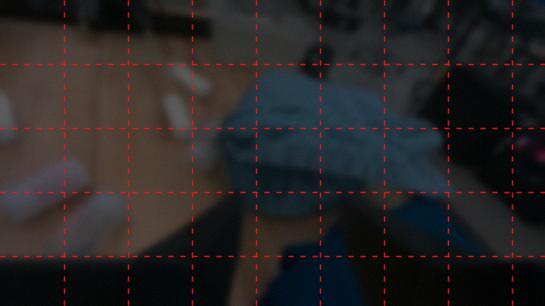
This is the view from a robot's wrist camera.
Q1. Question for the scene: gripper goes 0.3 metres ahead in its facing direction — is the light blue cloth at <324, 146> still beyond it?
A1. no

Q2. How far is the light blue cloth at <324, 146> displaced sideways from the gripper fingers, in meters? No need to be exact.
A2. right: 0.04 metres

